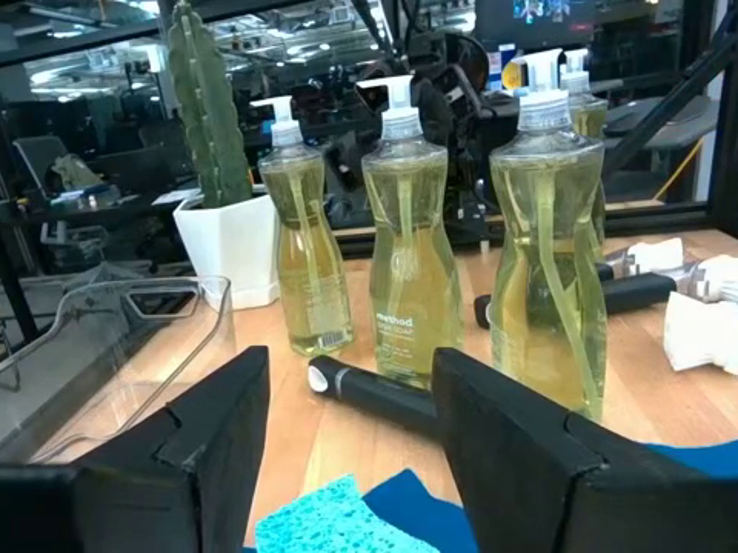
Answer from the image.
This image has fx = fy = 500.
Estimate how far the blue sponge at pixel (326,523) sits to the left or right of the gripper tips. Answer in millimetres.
1 mm left
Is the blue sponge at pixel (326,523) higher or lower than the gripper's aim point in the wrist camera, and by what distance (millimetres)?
156 mm down
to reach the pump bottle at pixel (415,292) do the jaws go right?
yes
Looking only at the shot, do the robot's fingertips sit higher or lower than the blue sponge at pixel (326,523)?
higher
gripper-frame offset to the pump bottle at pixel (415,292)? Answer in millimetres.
67 mm right; 76 mm down; 242 mm forward
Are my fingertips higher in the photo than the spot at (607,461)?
yes
